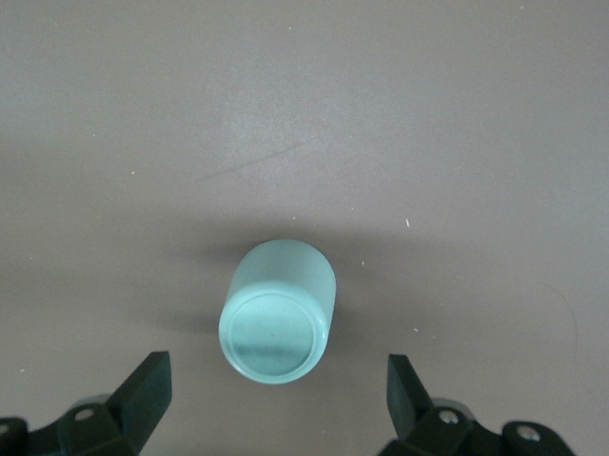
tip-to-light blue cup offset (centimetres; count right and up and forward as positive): [0, 1, 2]
